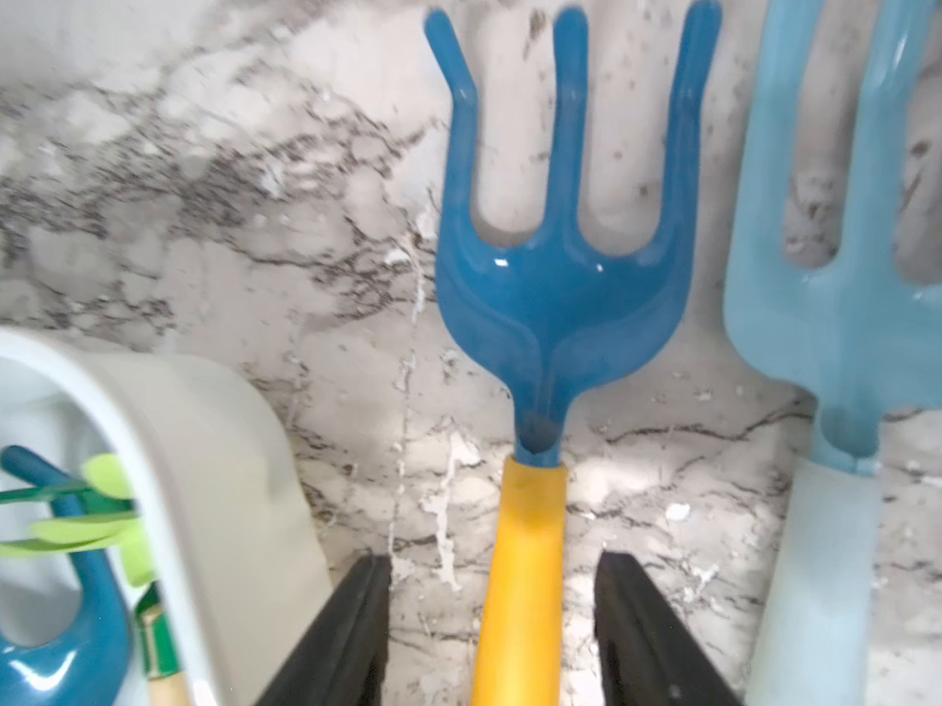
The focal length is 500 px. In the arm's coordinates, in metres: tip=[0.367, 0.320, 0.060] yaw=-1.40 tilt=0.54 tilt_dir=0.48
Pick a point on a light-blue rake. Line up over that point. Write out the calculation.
Light-blue rake: at (867, 294)
Going straight down, the gripper lands at: (505, 519)
Offset right in the picture ≈ 0.089 m
Offset up in the picture ≈ 0.055 m
Picture right, in the arm's axes = (cos(yaw), sin(yaw)) = (cos(-1.40), sin(-1.40)) = (0.170, -0.985)
Picture up, in the arm's axes = (-sin(yaw), cos(yaw)) = (0.985, 0.170)
Move = offset right · picture right + offset up · picture up = 0.089 · (0.170, -0.985) + 0.055 · (0.985, 0.170) = (0.069, -0.078) m
Goal = tip + move = (0.367, 0.320) + (0.069, -0.078) = (0.436, 0.242) m
Distance to move = √(0.069² + (-0.078)²) = 0.104 m
Lined up to begin with (within 0.02 m)? 0.104 ≥ 0.02, so no
